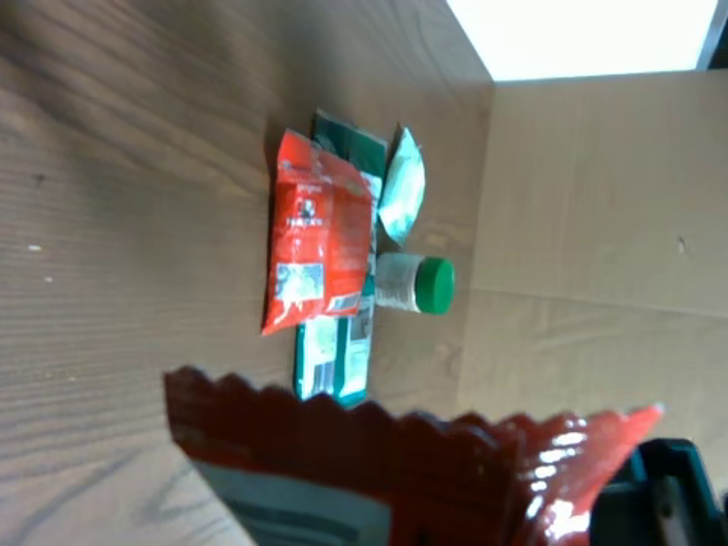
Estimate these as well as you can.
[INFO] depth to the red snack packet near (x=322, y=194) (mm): 409
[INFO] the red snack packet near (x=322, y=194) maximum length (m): 0.146
